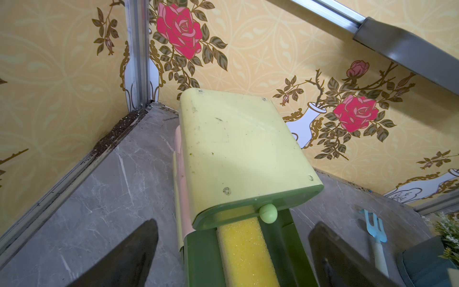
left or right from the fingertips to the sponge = right
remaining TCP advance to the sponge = 8.4 cm
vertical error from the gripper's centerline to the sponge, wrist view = 17.2 cm down
